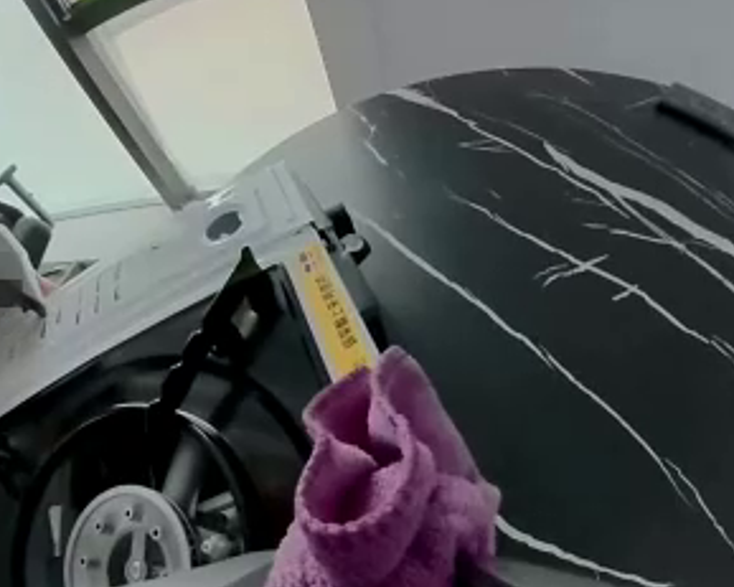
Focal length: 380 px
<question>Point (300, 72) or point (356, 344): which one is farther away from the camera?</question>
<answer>point (300, 72)</answer>
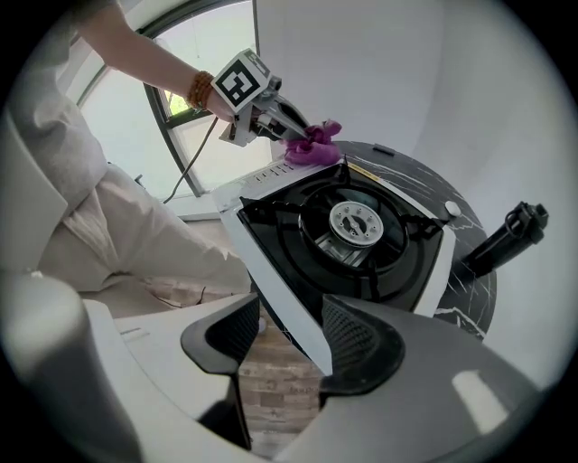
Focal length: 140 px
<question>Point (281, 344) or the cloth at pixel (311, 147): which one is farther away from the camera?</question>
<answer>point (281, 344)</answer>
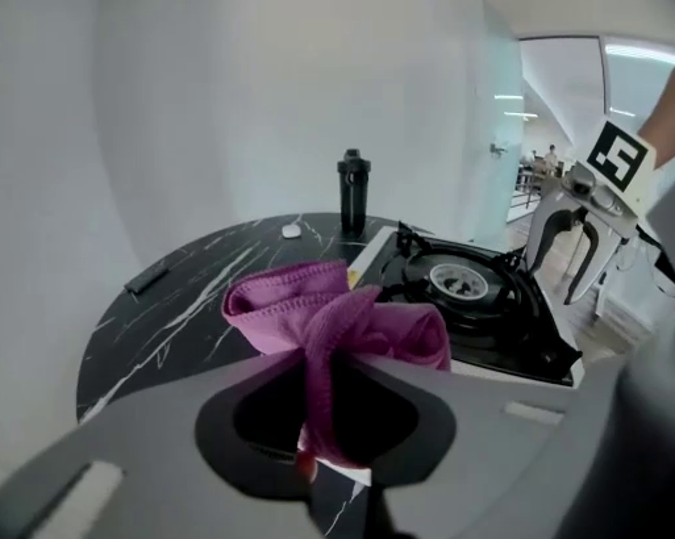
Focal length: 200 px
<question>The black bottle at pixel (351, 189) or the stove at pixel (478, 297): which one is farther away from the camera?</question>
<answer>the black bottle</answer>
